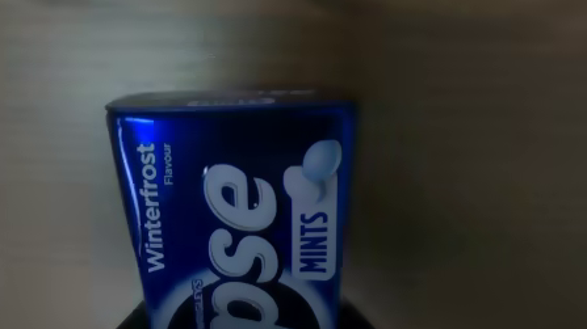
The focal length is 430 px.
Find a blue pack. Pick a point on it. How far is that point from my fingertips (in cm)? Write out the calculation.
Where the fingertips would meet: at (257, 303), depth ~ 9.9 cm
Blue pack: at (234, 159), depth ~ 6.2 cm
Ahead = object depth - fingertip depth = 6.2 - 9.9 = -3.7 cm
Right of the fingertips ~ -0.3 cm
Down from the fingertips ~ -3.2 cm
Straight-line distance = sqrt(ahead**2 + right**2 + down**2) = sqrt((-3.7)**2 + (-0.3)**2 + (-3.2)**2) = 4.9 cm
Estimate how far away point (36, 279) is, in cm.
14.2
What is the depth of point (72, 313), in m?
0.14
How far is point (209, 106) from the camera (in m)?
0.06
